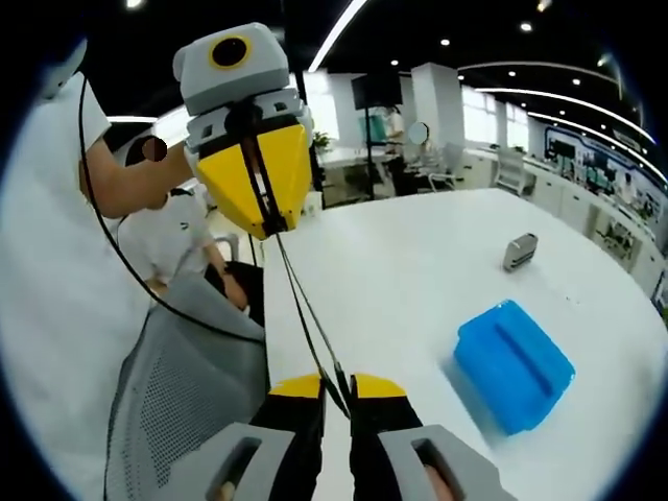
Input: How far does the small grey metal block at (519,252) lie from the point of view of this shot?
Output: 34.4 centimeters
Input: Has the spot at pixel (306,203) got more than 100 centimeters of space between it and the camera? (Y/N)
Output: N
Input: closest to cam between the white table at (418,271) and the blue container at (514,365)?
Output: the blue container
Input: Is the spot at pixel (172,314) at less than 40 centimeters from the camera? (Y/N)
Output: Y
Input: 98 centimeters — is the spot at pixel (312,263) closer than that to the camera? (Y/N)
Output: Y
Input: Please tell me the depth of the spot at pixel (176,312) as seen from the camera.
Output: 20.9 centimeters
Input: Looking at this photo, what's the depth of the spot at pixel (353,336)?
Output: 31.6 centimeters
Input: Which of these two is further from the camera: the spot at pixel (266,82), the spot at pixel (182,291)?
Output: the spot at pixel (182,291)
